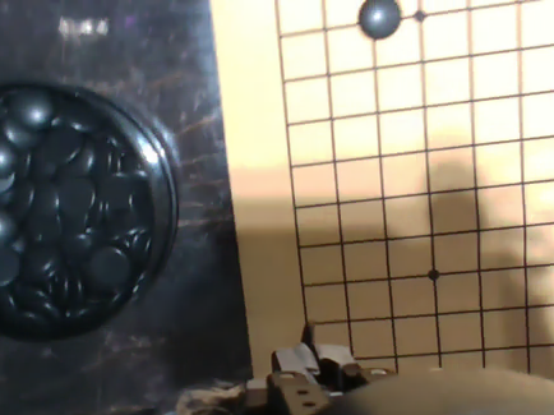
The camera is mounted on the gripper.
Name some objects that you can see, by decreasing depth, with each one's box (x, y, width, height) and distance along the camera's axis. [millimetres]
- black go stone: [3, 119, 37, 30]; 284 mm
- black go stone: [9, 89, 46, 41]; 280 mm

